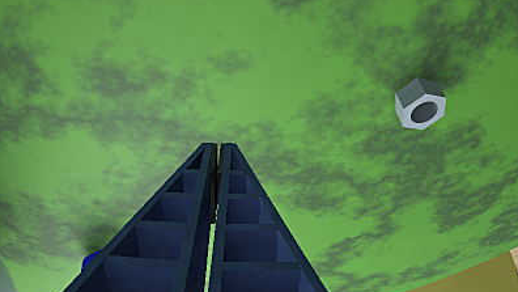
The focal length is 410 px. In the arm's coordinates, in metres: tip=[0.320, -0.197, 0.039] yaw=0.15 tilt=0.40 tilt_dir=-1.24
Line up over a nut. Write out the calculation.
Nut: pixel (416, 96)
Spot straight below the gripper: (216, 77)
Error right in the picture ≈ 0.079 m
Error up in the picture ≈ -0.006 m
Picture right, in the arm's axes = (cos(yaw), sin(yaw)) = (cos(0.15), sin(0.15)) = (0.989, 0.149)
Picture up, in the arm's axes = (-sin(yaw), cos(yaw)) = (-0.149, 0.989)
Move = error right · picture right + error up · picture up = 0.079 · (0.989, 0.149) + (-0.006) · (-0.149, 0.989) = (0.079, 0.006) m
Goal = tip + move = (0.320, -0.197) + (0.079, 0.006) = (0.399, -0.191) m
Length of the move = √(0.079² + 0.006²) = 0.079 m
Lined up already (within 0.02 m)? 0.079 ≥ 0.02, so no
